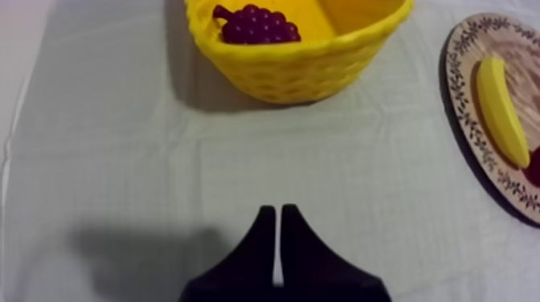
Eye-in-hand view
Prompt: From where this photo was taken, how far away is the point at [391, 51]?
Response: 33.8 cm

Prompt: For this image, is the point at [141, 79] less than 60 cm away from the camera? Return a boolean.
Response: true

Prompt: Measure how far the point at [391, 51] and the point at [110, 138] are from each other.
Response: 34.0 cm

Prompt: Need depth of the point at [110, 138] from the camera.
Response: 31.1 cm

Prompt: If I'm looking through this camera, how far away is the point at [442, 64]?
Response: 33.2 cm

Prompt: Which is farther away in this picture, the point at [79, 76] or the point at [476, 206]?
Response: the point at [79, 76]

